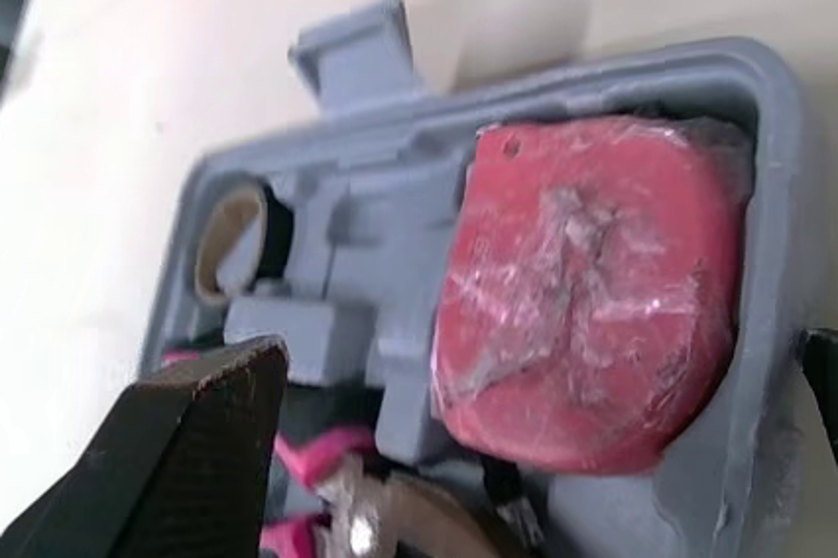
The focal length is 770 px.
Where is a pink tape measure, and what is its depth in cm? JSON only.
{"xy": [585, 297], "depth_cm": 11.5}
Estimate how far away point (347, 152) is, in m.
0.192
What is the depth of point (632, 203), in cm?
11.2
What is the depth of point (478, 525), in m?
0.130
